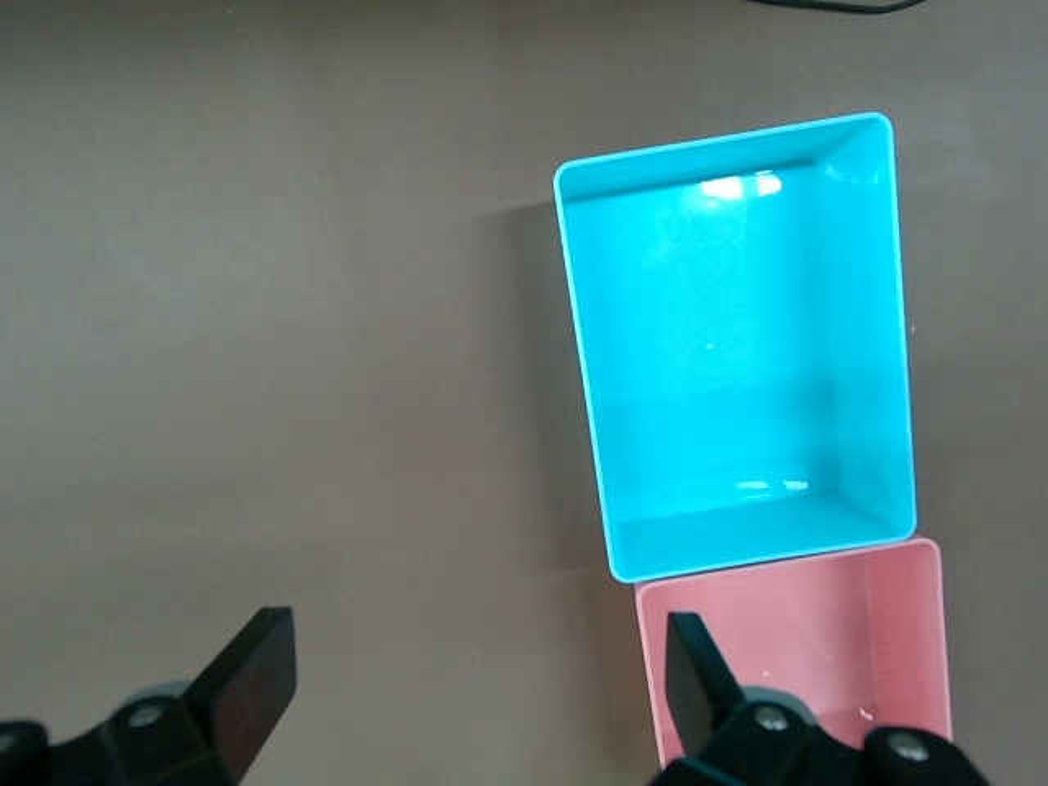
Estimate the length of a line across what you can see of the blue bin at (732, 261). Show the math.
True span ≈ 25.3 cm
Opposite edges: (584, 372), (905, 325)
Span in the image = sqrt((905 - 584)^2 + (372 - 325)^2) = 324 px
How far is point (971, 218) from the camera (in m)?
0.55
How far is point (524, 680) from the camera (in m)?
0.61
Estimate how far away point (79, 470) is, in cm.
58.4
